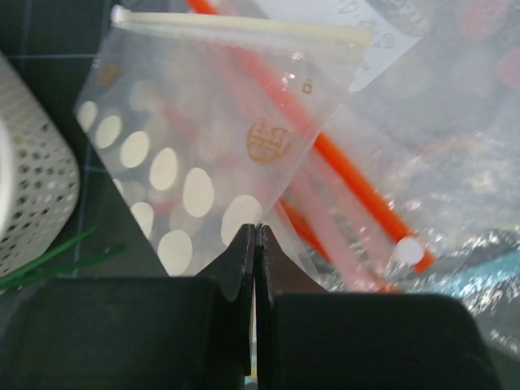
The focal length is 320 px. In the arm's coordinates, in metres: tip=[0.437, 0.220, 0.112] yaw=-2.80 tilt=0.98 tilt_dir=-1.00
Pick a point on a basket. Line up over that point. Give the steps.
Basket: at (38, 166)
Going straight down, the gripper lands at: (293, 227)
Gap right in the image ~ -0.190 m
Gap up in the image ~ 0.044 m
Image right, in the arm's axes = (cos(yaw), sin(yaw)) = (cos(-2.80), sin(-2.80)) = (-0.942, -0.335)
Image up, in the arm's axes = (-sin(yaw), cos(yaw)) = (0.335, -0.942)
Move = gap right * image right + gap up * image up = -0.190 * (-0.942, -0.335) + 0.044 * (0.335, -0.942) = (0.194, 0.022) m
Target = tip + move = (0.437, 0.220) + (0.194, 0.022) = (0.631, 0.242) m
Distance to move = sqrt(0.194**2 + 0.022**2) = 0.195 m
Lined up before moving (within 0.02 m)? 0.195 >= 0.02, so no
